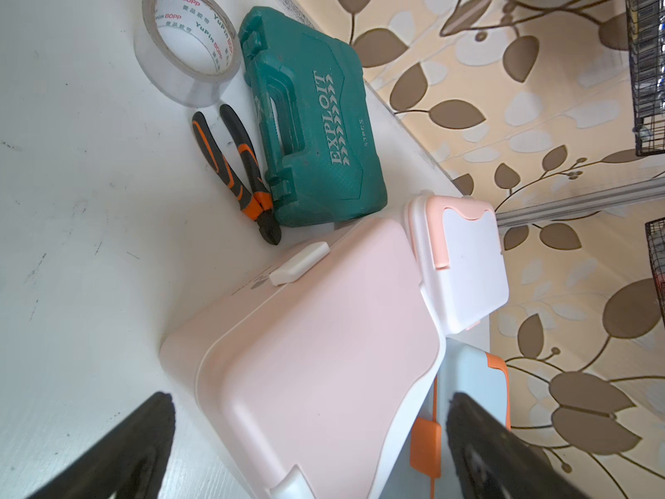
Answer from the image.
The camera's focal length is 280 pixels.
The real-world distance between the spot at pixel 542,245 and the spot at pixel 315,171 is approximately 0.790m.
How much farther the spot at pixel 624,396 is than the spot at pixel 230,227 from the camera: 0.321m.
Along the camera's viewing axis, the spot at pixel 42,61 is 0.213m out.
The spot at pixel 315,171 sits 0.338m from the camera.
From the lens, the spot at pixel 282,336 is about 0.160m away.
Of the spot at pixel 565,463 and the spot at pixel 542,245, the shallower in depth is the spot at pixel 565,463.
The spot at pixel 565,463 and the spot at pixel 42,61 sit about 1.051m from each other.
